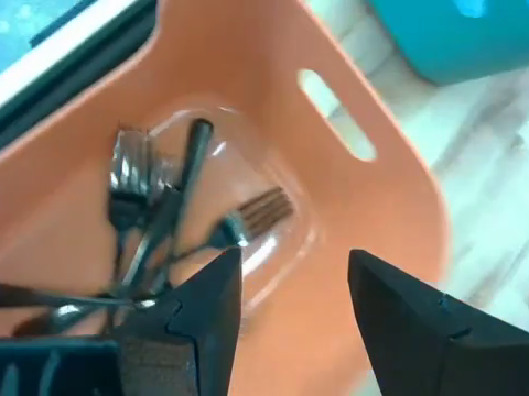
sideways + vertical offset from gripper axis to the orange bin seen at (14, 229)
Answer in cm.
Left: 16.8 centimetres; down: 3.7 centimetres
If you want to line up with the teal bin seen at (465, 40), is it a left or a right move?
Right
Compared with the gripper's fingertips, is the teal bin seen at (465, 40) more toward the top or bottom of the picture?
Top
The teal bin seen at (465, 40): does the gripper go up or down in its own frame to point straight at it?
Up
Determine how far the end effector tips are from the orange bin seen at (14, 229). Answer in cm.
20.3 centimetres
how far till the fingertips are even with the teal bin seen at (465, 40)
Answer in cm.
17.3 centimetres
